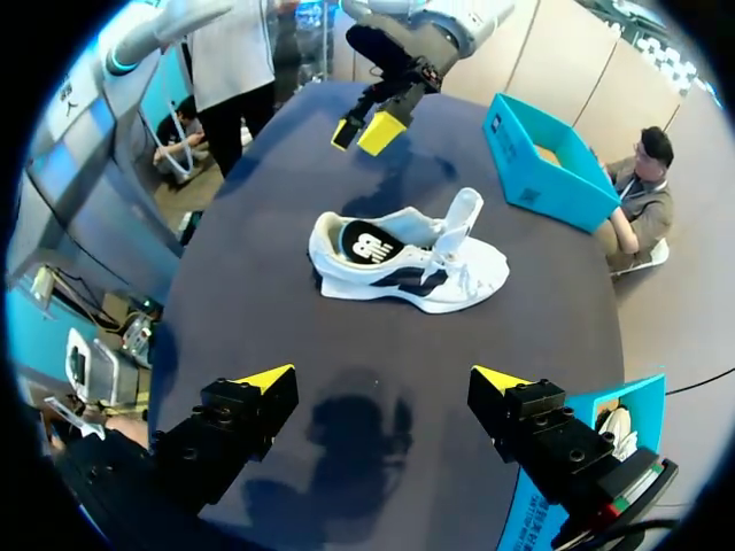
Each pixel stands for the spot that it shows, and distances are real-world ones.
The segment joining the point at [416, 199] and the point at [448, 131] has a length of 12.5in.
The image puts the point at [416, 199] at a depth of 17.3in.
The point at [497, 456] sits 10.4in from the camera.
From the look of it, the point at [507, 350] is 13.2in from the camera.
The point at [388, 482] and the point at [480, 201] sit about 14.5in from each other.
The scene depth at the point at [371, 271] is 11.0in.
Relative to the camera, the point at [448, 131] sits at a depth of 22.3in.
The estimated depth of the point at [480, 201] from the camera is 8.7in.
